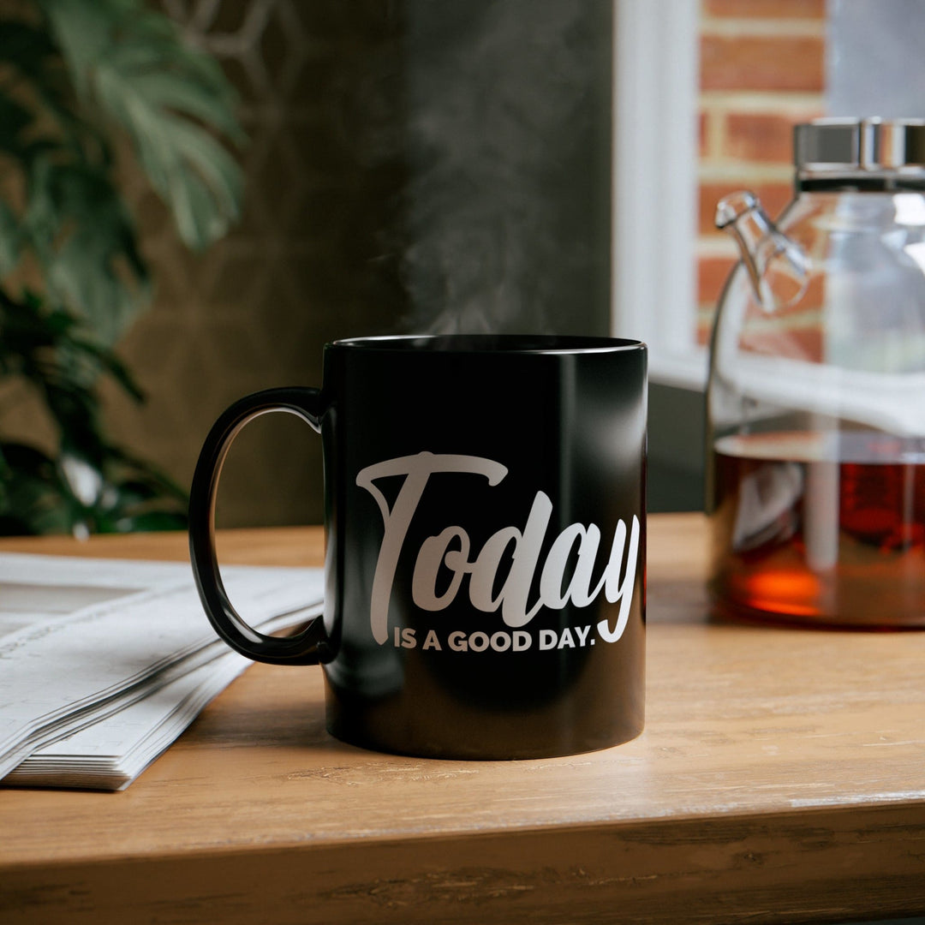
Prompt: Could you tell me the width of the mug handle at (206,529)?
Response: Roughly 38 mm.

